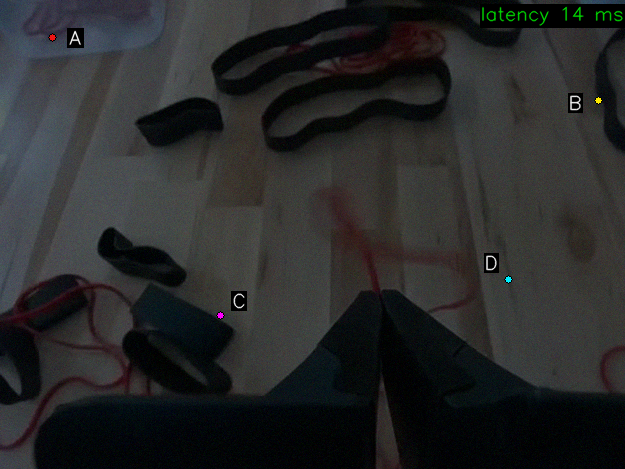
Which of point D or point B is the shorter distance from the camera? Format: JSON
{"result": "point D"}
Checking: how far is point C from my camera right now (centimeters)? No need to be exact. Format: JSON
{"result_cm": 24}
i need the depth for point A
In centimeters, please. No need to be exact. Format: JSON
{"result_cm": 34}
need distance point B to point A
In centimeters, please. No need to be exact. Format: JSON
{"result_cm": 42}
